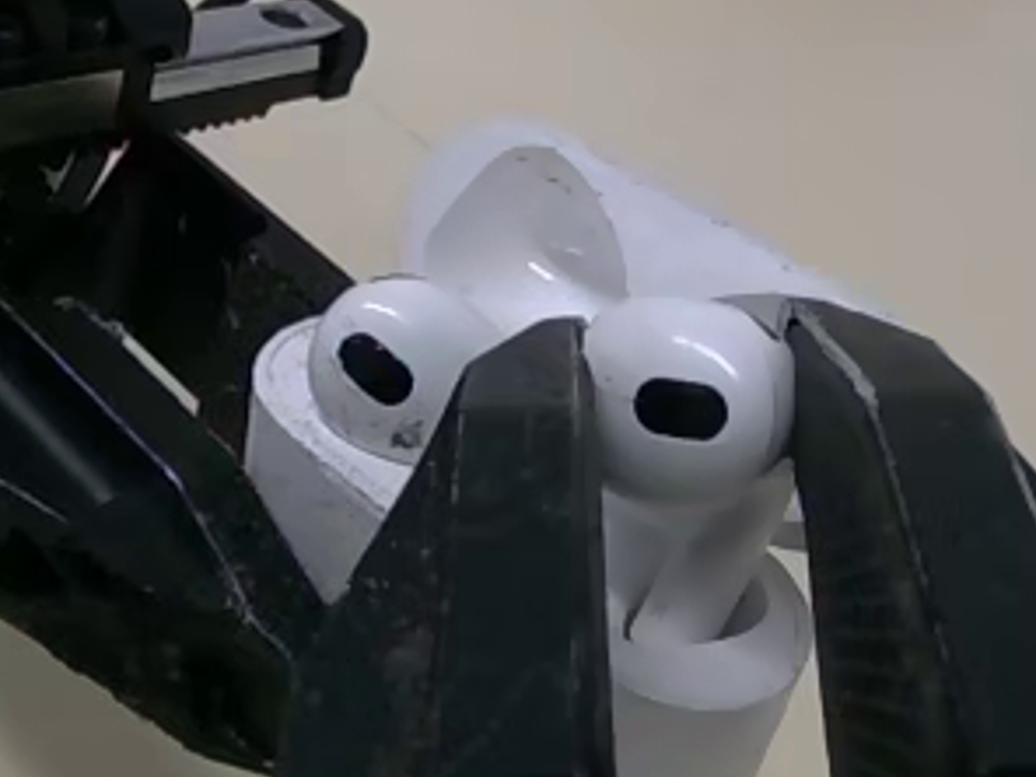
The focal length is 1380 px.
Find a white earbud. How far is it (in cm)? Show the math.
Position in the image: (397, 337)
Edges: (340, 432), (435, 289)
Span in the image = sqrt((435 - 340)**2 + (432 - 289)**2) = 172 px
Actual span ~ 1.3 cm
Distance from the camera = focal length * actual span / span in the image = 1380 * 1.3 / 172 = 10.4 cm
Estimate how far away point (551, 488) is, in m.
0.073
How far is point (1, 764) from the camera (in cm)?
22.2
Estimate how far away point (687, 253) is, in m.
0.113
